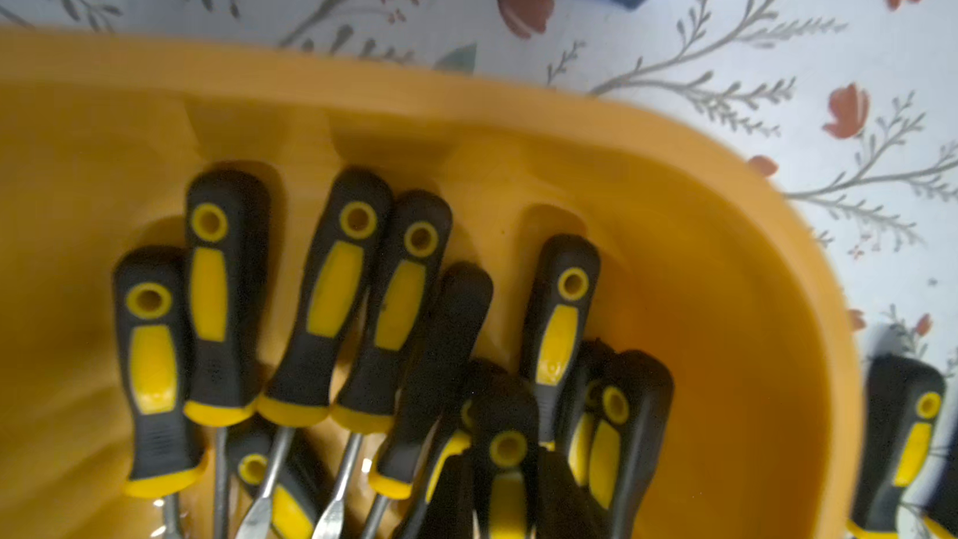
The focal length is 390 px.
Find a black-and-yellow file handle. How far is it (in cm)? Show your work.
Pixel: (227, 197)
Opposite edges: (225, 426), (227, 170)
Size in the image = sqrt((227 - 225)**2 + (426 - 170)**2) = 256 px
Actual size ~ 6.1 cm
Depth = focal length * actual size / size in the image = 390 * 6.1 / 256 = 9.3 cm
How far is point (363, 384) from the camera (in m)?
0.10
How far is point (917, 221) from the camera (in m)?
0.13
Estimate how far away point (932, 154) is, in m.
0.13
